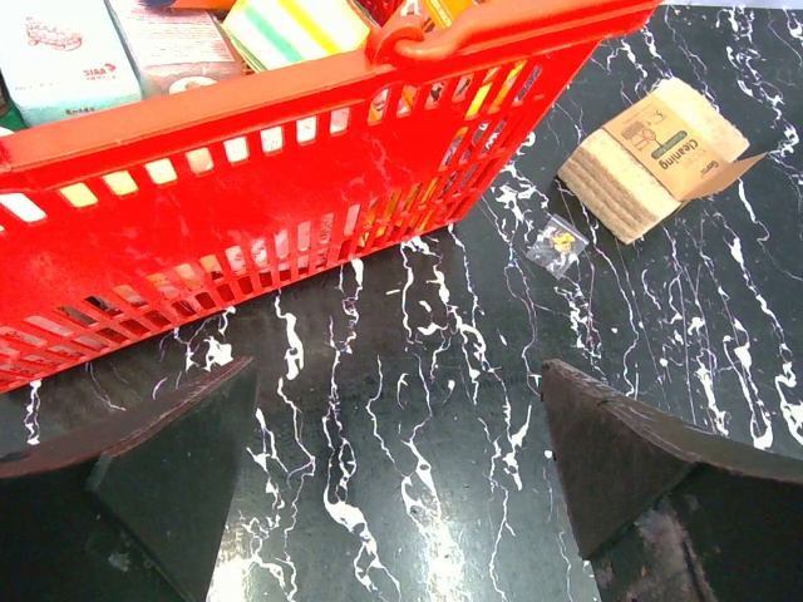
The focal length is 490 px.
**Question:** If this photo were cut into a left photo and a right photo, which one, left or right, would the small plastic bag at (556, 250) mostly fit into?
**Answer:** right

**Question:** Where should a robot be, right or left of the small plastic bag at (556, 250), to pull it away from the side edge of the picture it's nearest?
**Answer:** left

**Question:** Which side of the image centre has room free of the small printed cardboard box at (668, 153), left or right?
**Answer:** left

